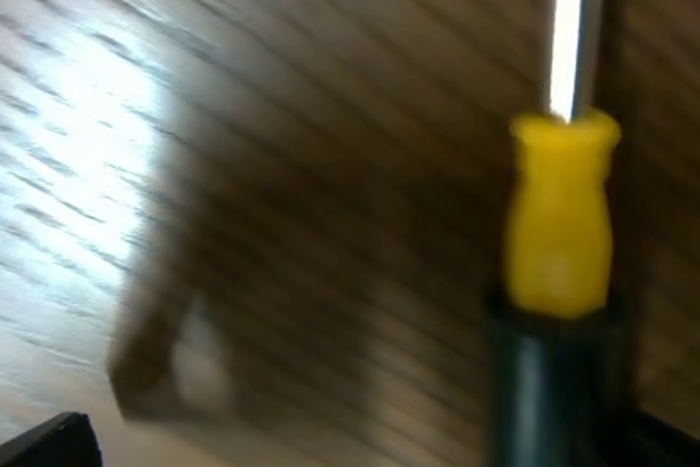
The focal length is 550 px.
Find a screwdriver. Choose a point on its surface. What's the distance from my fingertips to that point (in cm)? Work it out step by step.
Where the fingertips would meet: at (341, 456), depth ≈ 9.5 cm
Screwdriver: at (554, 309), depth ≈ 7.2 cm
Forward = object depth − fingertip depth = 7.2 − 9.5 = -2.3 cm
Right of the fingertips ≈ 2.8 cm
Down from the fingertips ≈ -2.8 cm
Distance = √(forward² + right² + down²) = √((-2.3)² + 2.8² + (-2.8)²) = 4.6 cm
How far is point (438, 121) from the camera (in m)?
0.073
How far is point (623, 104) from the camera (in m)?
0.070
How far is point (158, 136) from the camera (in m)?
0.078
